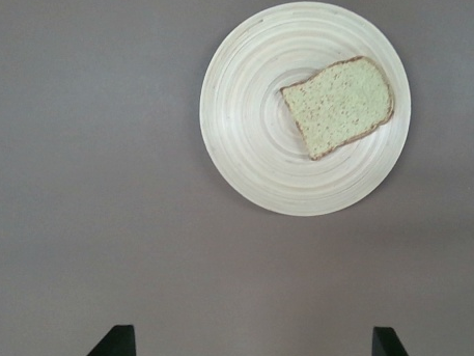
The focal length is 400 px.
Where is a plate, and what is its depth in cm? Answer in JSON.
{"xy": [286, 43], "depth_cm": 57.5}
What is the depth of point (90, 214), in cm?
65.6
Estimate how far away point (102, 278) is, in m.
0.68
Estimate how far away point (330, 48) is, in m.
0.57
